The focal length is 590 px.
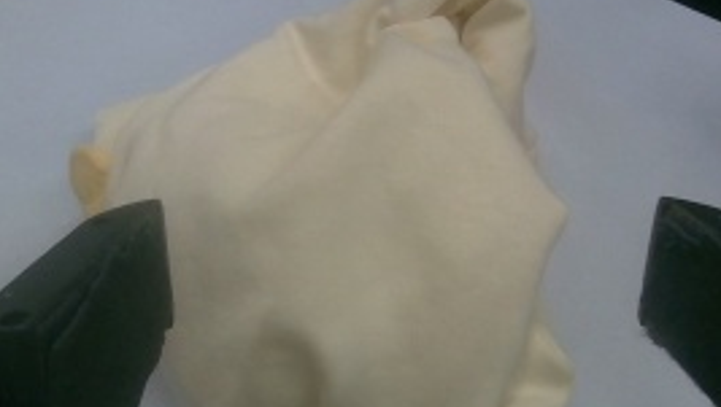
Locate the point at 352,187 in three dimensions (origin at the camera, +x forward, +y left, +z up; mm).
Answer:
(145, 2, 4)

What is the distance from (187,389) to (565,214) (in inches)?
4.11

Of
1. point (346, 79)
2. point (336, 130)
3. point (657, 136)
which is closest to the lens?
point (336, 130)

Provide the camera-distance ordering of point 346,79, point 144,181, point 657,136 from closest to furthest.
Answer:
point 144,181
point 346,79
point 657,136

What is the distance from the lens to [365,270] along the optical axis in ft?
0.454

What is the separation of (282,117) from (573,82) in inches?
10.78

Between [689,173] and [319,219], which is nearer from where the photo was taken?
[319,219]

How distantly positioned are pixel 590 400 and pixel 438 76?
0.456ft

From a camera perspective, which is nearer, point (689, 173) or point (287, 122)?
point (287, 122)

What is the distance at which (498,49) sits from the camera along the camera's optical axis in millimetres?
208

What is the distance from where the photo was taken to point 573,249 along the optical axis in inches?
10.95

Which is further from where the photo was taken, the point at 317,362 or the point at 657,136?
the point at 657,136

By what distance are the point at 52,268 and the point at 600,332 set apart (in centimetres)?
22.8

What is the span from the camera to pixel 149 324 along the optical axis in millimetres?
80

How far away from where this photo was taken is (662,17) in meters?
0.512

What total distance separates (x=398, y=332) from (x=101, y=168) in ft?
0.426

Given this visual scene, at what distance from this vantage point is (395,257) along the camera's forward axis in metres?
0.140

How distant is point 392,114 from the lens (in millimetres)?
153

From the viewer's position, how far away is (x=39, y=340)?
0.183 feet

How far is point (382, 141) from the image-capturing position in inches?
5.90

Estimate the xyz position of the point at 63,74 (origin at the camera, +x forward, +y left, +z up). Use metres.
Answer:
(0.300, 0.155, 0.068)

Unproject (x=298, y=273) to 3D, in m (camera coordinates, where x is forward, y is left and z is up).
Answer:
(0.138, 0.015, -0.016)
